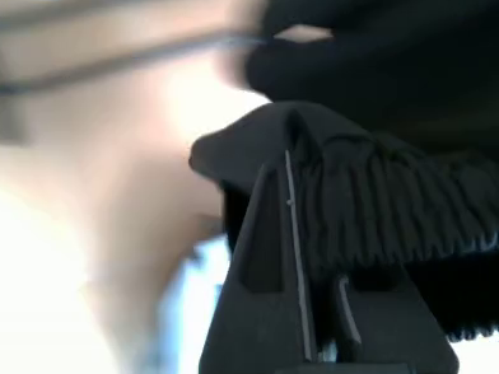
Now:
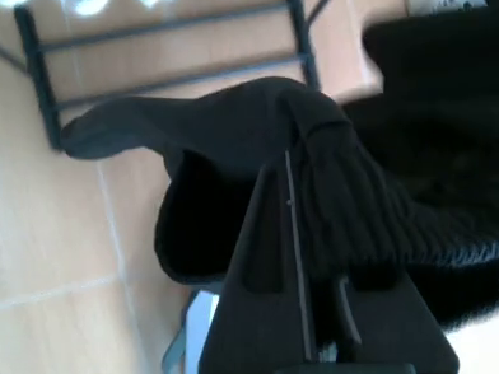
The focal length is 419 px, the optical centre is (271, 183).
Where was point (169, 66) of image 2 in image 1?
[128, 41]
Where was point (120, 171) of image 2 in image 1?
[81, 158]
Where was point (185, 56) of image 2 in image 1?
[144, 30]
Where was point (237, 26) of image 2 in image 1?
out of view
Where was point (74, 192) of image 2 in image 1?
[31, 184]
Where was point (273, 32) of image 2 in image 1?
[238, 1]
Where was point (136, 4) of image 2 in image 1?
out of view
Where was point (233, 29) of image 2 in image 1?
out of view
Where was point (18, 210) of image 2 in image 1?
out of view
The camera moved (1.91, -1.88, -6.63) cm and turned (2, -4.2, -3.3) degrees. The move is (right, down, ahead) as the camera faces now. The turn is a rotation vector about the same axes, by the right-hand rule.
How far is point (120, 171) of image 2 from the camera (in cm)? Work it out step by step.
In image 1: (81, 158)
Lens distortion: small
With the camera's turn undone = (81, 158) rotated by (-2, 4.2, 3.3) degrees = (118, 163)
Parallax in y = 163 - 171 = -8 px, too small to triangulate
Depth by eye ≈ 118.2 cm
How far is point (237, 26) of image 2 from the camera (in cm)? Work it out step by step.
In image 1: out of view, so can't triangulate
Depth by eye ≈ 123.8 cm
